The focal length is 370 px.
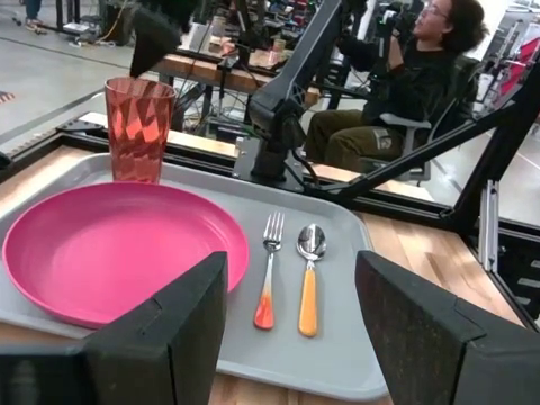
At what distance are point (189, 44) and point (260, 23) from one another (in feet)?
1.23

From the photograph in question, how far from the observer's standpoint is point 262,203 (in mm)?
607

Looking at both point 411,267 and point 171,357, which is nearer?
point 171,357

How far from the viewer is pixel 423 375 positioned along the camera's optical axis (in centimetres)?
7.1

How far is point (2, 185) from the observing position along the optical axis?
48.6 centimetres

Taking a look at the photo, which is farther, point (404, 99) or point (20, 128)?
point (20, 128)

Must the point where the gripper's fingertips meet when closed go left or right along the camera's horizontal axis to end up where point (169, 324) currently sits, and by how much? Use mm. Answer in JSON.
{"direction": "left", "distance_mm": 25}

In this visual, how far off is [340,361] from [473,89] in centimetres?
202.6

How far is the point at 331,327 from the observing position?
0.40 meters

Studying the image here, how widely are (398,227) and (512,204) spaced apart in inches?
113.87

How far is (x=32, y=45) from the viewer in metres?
4.37

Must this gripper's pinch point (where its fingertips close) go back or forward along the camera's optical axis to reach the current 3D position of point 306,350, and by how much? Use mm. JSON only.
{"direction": "forward", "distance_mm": 253}

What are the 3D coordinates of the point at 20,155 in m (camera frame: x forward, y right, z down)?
(0.528, -0.369, -0.069)

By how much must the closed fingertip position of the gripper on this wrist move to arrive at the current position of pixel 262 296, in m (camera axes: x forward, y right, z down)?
(0.301, -0.017, 0.086)

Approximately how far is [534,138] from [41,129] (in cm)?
608.3

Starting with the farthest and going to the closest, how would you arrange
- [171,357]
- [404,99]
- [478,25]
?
[404,99]
[478,25]
[171,357]

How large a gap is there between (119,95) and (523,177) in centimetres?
422.2

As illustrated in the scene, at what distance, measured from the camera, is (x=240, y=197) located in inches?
24.02

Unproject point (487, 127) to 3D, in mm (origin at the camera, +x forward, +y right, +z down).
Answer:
(578, 344, -118)

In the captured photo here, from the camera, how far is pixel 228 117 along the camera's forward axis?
258.0 centimetres

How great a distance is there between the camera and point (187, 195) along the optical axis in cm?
51.1

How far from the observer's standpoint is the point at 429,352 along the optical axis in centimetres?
7.0

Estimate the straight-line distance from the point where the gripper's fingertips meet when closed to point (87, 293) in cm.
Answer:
32.1

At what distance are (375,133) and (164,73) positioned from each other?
1.10 metres

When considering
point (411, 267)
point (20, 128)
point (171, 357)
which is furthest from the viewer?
point (20, 128)

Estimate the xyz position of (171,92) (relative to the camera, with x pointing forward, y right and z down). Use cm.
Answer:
(49.8, -13.5, -15.1)
